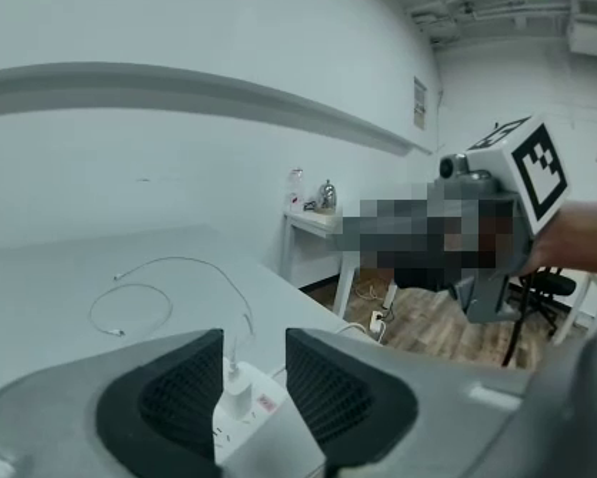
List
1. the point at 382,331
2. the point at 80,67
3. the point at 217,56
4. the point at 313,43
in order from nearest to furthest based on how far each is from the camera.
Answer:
the point at 80,67, the point at 217,56, the point at 313,43, the point at 382,331

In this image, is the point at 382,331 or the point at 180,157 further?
the point at 382,331

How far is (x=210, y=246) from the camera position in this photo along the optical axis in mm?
786

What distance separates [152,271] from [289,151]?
3.617 feet

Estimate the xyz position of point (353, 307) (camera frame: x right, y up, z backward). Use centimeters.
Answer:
(46.9, -57.3, -179.5)

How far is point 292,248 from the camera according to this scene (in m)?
1.565

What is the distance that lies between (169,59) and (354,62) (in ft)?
4.295

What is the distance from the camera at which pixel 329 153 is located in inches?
61.89

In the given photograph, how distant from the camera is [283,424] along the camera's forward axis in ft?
0.804

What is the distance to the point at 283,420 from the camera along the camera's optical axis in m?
0.251

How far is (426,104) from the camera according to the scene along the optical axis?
7.503 ft

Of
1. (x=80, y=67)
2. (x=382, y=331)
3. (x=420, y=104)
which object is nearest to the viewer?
(x=80, y=67)

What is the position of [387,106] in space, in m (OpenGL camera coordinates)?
(0.833, 1.158, -1.719)

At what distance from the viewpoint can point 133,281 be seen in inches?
18.81

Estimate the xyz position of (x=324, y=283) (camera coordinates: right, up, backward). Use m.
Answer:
(0.257, -0.423, -2.075)

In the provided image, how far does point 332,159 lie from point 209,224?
3.423ft

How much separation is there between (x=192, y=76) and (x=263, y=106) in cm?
46.0

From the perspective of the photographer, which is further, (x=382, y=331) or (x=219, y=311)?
(x=382, y=331)

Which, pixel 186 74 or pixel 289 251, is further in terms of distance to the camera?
pixel 289 251

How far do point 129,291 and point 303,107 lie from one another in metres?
1.418

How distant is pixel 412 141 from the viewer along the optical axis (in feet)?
7.149

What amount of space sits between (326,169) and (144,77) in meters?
1.300

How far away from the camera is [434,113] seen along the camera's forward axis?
2523 mm
